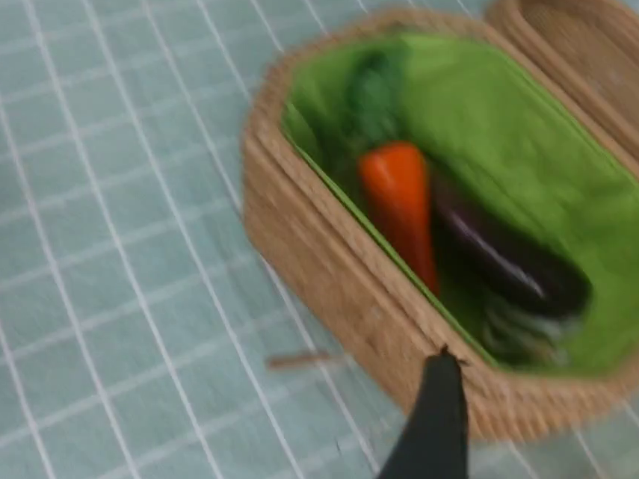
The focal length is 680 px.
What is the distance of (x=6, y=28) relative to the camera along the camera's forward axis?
0.554 m

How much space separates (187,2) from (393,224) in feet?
0.953

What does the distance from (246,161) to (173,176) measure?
0.431 feet

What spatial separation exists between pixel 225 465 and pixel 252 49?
319 mm

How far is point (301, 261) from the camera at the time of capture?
40.0 centimetres

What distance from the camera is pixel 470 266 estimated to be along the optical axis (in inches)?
16.19

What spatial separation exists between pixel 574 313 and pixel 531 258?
40 mm

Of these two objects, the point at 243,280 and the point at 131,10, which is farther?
the point at 131,10

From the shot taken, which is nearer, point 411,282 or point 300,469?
point 411,282

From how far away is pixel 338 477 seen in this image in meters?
0.403

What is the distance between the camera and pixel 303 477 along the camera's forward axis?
403mm

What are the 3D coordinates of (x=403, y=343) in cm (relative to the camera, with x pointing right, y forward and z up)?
(4.2, 34.2, -5.3)

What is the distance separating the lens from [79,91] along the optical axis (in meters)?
0.528

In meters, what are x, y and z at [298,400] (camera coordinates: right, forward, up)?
(-0.013, 0.423, -0.100)

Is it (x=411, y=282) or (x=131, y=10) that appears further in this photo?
(x=131, y=10)

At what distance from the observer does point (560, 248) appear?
16.21 inches

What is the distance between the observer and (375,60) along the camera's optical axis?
0.410 meters

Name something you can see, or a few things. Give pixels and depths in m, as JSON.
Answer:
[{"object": "chili", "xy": [399, 199], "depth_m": 0.403}, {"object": "eggplant", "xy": [510, 267], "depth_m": 0.390}]
